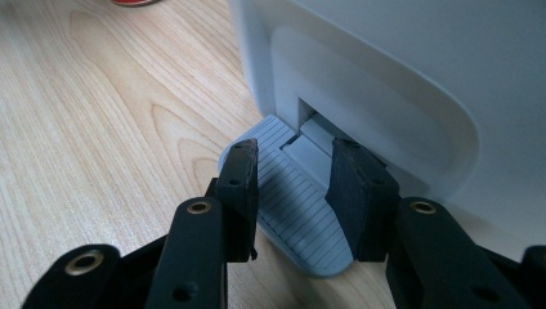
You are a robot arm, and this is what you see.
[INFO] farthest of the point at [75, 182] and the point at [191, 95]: the point at [191, 95]
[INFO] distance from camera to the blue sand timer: not in frame
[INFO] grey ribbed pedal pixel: [290, 206]
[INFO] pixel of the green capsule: not found
